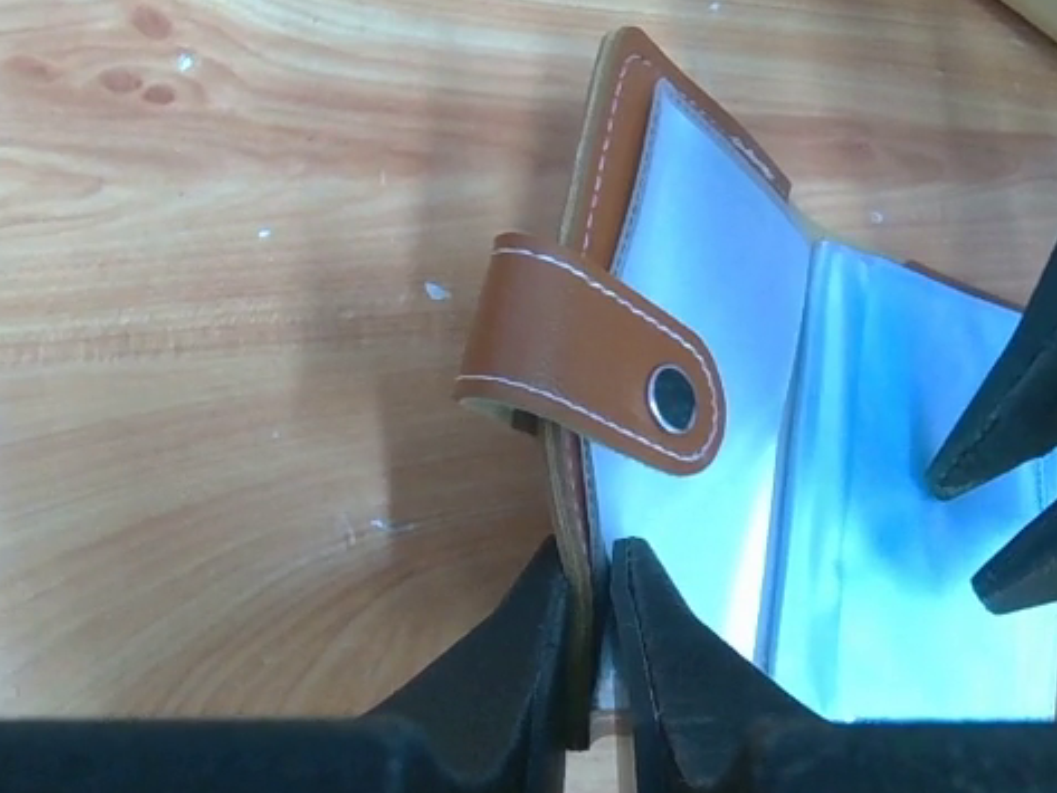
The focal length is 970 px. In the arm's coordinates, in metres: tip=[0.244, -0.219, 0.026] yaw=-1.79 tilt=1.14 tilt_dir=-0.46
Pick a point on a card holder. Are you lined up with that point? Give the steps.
Card holder: at (794, 423)
Spot straight below the gripper: (549, 565)
Gap right in the image ≈ 0.046 m
Gap up in the image ≈ 0.029 m
Image right, in the arm's axes = (cos(yaw), sin(yaw)) = (cos(-1.79), sin(-1.79)) = (-0.217, -0.976)
Image up, in the arm's axes = (-sin(yaw), cos(yaw)) = (0.976, -0.217)
Move = gap right × image right + gap up × image up = 0.046 × (-0.217, -0.976) + 0.029 × (0.976, -0.217) = (0.018, -0.051) m
Goal = tip + move = (0.244, -0.219) + (0.018, -0.051) = (0.262, -0.270) m
Length of the move = √(0.018² + (-0.051)²) = 0.054 m
Lined up (within 0.02 m)? 0.054 ≥ 0.02, so no
